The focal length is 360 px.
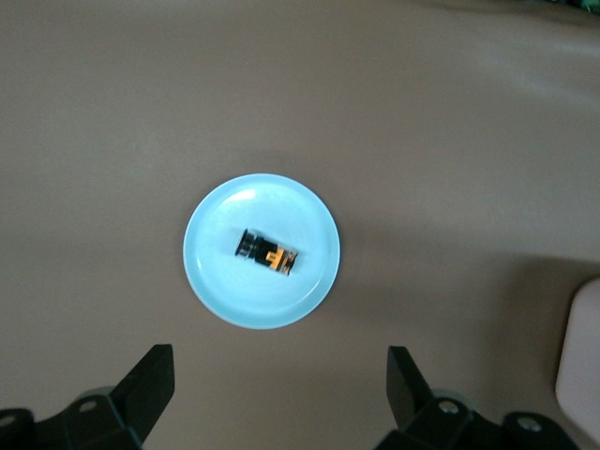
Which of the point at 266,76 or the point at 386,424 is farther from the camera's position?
the point at 386,424

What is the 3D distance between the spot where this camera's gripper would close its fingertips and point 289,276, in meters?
0.29

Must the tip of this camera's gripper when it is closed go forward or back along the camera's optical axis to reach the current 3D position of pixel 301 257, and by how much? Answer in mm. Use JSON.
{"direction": "forward", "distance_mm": 284}

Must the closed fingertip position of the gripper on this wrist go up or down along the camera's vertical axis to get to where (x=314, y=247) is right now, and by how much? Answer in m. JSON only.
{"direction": "up", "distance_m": 0.039}

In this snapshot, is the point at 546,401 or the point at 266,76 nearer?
the point at 266,76

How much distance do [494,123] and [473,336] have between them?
274 millimetres

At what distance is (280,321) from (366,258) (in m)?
0.13

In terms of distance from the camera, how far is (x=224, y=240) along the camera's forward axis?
0.44 meters

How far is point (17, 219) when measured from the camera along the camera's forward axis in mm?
437

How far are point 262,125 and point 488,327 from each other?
389 millimetres

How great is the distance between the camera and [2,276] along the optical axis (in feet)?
1.45

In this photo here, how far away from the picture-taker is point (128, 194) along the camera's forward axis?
0.44 m

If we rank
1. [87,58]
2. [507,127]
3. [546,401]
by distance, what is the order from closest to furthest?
1. [87,58]
2. [507,127]
3. [546,401]

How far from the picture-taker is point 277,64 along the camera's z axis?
43.6 cm

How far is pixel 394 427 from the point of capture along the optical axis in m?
0.48

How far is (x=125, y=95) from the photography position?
0.43m

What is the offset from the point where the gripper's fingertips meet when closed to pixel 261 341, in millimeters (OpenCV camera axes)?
(-43, 81, 297)

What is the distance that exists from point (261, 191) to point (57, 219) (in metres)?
0.25

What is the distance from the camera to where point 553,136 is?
45.7 cm

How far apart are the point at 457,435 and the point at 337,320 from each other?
1.234ft

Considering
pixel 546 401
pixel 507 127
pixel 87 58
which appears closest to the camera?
pixel 87 58

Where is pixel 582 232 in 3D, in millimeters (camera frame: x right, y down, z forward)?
(364, 4, 469)

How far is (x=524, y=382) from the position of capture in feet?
1.58

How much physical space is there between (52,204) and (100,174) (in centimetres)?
7.0

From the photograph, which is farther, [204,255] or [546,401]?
[546,401]

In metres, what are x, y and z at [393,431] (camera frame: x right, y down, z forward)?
(0.022, 0.050, 0.088)

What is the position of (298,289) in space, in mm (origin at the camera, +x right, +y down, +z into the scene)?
(-5, 75, 452)
